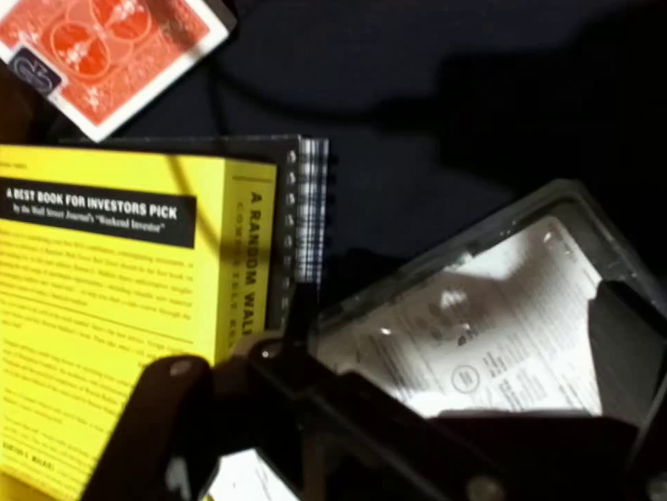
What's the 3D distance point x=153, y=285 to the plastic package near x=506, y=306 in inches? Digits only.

5.4

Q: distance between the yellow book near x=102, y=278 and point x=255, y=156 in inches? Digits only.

3.2

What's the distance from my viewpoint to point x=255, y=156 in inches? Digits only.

8.5

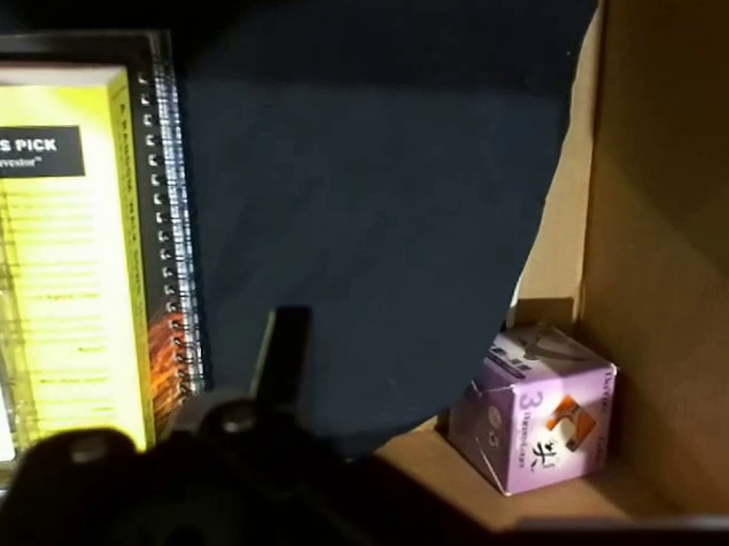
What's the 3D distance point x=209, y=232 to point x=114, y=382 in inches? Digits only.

2.9

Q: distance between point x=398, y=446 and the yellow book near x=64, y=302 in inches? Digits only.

7.5

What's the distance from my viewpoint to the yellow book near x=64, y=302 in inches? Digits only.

13.3

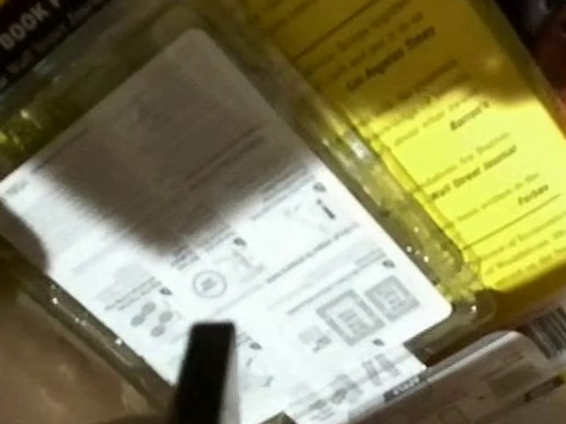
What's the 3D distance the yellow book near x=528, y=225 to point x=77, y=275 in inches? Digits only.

5.1

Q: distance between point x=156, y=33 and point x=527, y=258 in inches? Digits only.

4.8

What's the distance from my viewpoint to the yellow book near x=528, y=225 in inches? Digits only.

10.7

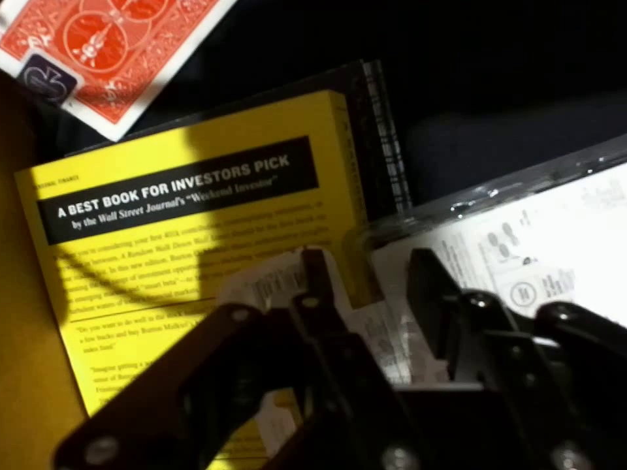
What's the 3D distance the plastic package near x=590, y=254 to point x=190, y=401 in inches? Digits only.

6.4

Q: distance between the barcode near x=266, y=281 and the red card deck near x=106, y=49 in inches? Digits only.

4.8

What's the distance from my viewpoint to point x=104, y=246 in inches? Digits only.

7.8

